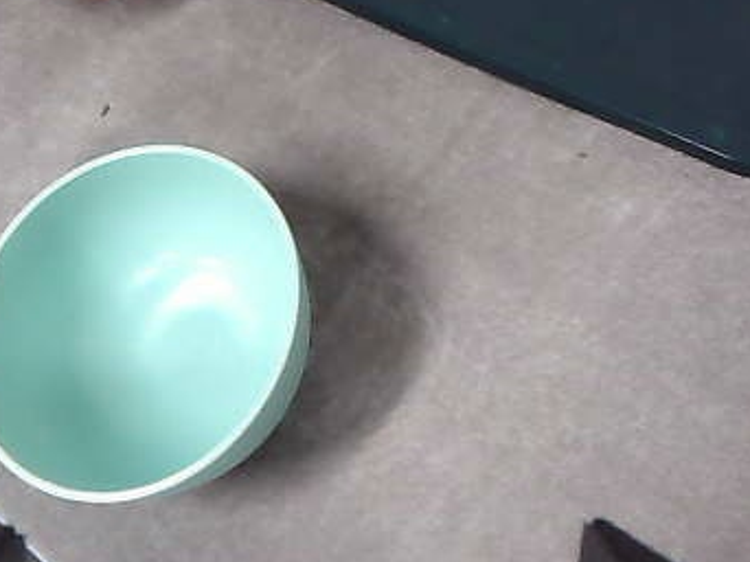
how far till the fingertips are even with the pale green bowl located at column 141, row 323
240 mm.

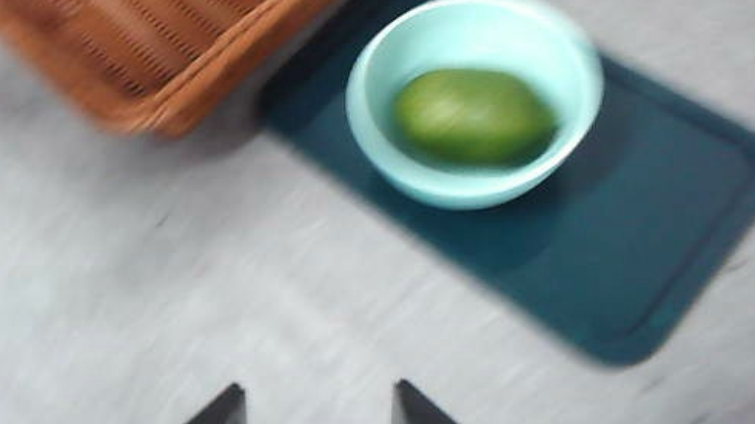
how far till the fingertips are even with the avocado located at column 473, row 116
246 mm.

